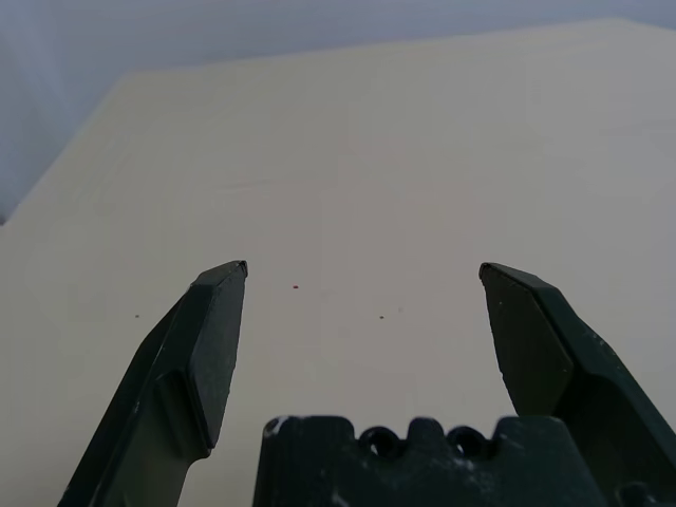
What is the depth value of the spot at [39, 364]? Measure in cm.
26.2 cm

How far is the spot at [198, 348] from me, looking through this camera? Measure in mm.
82 mm

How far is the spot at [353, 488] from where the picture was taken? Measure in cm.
5.4 cm

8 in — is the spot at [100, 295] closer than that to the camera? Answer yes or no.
no

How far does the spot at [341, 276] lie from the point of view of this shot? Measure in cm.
30.6 cm

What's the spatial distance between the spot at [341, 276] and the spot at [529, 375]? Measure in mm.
215 mm

